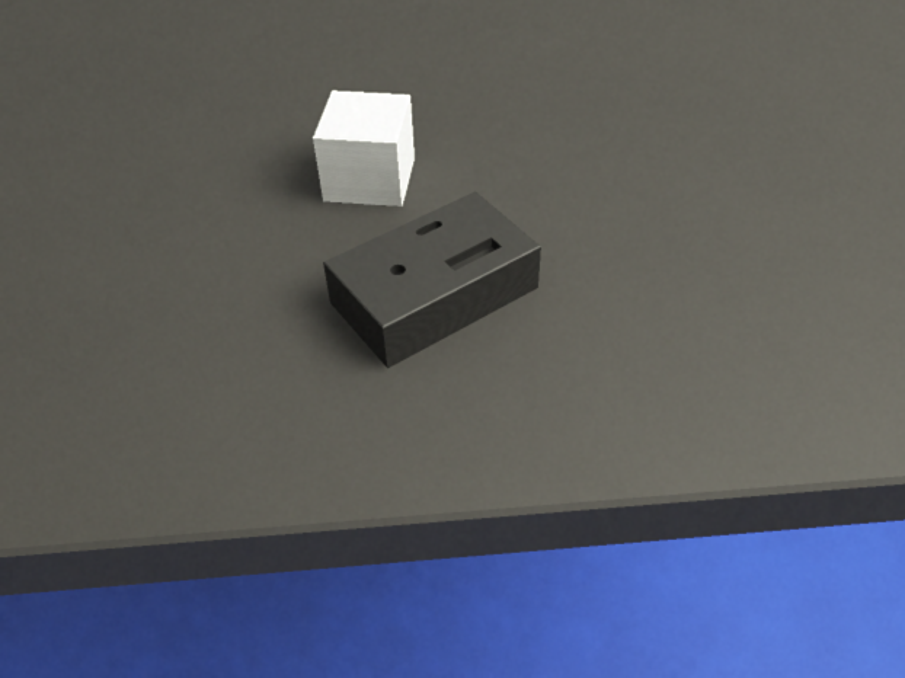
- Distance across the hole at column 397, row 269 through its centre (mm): 6
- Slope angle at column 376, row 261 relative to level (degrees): 0
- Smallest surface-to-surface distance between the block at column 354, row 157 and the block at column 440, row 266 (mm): 34
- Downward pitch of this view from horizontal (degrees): 48
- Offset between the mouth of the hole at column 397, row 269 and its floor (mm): 4
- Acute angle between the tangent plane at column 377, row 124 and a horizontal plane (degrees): 0
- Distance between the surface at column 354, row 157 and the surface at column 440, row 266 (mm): 79
